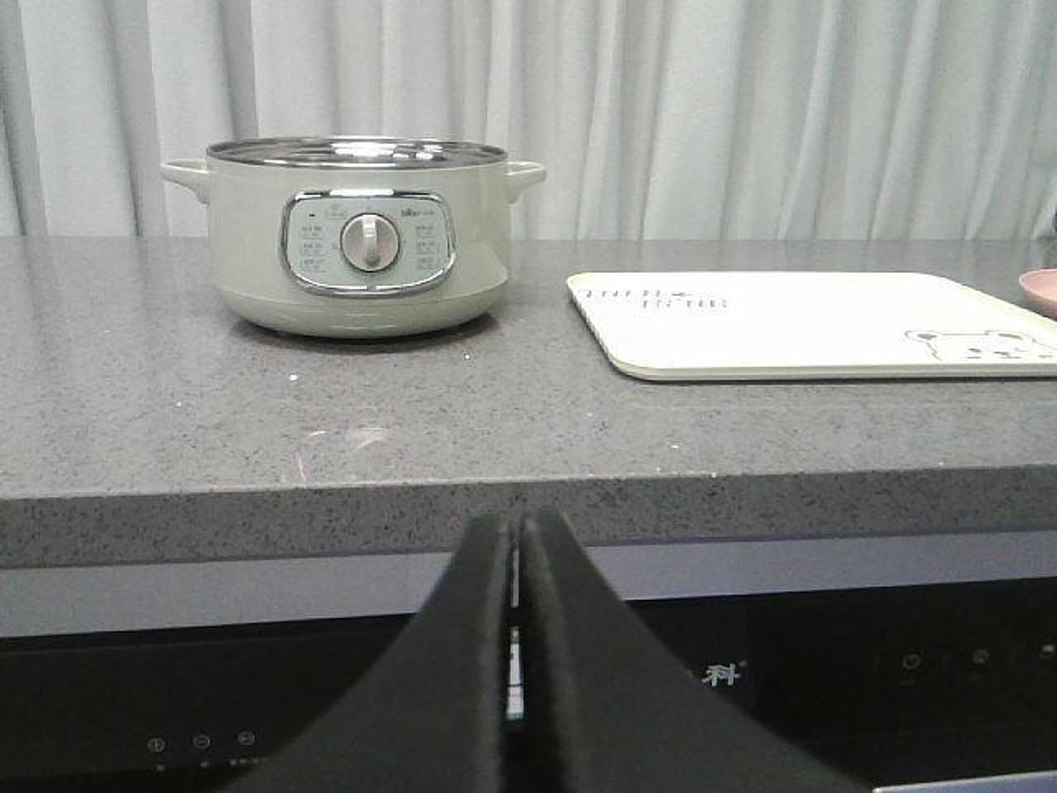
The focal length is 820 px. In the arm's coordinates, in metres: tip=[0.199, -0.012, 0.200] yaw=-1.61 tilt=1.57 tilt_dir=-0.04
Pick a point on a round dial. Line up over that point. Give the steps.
Round dial: at (369, 235)
Spot straight below the gripper: (511, 565)
Gap right in the picture: about -0.082 m
Gap up in the picture: about 0.422 m
Picture right, in the arm's axes = (cos(yaw), sin(yaw)) = (cos(-1.61), sin(-1.61)) = (-0.039, -0.999)
Picture up, in the arm's axes = (-sin(yaw), cos(yaw)) = (0.999, -0.039)
Move = gap right * picture right + gap up * picture up = -0.082 * (-0.039, -0.999) + 0.422 * (0.999, -0.039) = (0.425, 0.065) m
Target = tip + move = (0.199, -0.012) + (0.425, 0.065) = (0.624, 0.053) m
Distance to move = sqrt(0.425^2 + 0.065^2) = 0.430 m
Lined up before the move (within 0.02 m)? 0.430 >= 0.02, so no
